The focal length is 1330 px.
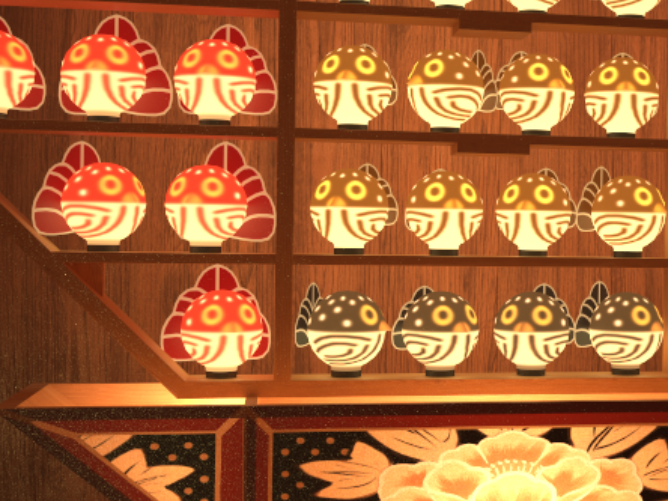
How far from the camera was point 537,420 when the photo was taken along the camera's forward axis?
7.40 feet

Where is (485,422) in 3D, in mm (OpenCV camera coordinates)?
(255, 291, 2250)

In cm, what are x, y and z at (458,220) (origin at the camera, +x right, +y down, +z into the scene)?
(22, -5, 236)

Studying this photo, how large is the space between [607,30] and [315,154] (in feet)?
2.63

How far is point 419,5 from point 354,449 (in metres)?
1.16

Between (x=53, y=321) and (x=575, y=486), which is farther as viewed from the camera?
(x=53, y=321)

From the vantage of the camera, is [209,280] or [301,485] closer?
[301,485]

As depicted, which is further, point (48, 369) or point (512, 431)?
point (48, 369)

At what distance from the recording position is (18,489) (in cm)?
297

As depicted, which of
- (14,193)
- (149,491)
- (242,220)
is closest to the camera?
(149,491)

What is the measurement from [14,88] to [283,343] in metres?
0.62

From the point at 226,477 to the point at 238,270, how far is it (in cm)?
81

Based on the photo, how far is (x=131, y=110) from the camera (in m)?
2.46

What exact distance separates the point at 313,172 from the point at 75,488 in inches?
33.1

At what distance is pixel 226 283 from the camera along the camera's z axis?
2484 millimetres

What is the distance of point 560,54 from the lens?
300cm

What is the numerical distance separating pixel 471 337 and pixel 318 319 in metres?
0.27

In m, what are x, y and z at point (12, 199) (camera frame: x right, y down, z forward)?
(-0.66, -0.11, 2.96)

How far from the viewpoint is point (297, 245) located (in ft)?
9.79

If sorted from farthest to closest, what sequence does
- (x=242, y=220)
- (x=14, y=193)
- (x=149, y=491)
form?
(x=14, y=193)
(x=242, y=220)
(x=149, y=491)

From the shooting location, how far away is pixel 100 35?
2.37m

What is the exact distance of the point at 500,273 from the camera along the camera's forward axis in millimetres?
3005

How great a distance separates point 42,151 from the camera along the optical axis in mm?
2961
